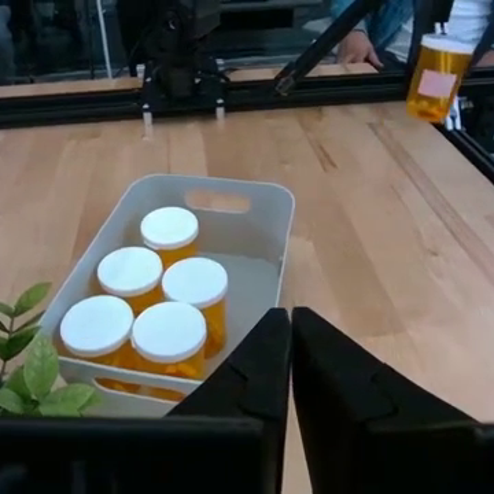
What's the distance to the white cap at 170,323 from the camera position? roughly 0.256 meters
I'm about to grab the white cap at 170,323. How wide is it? roughly 0.042 meters
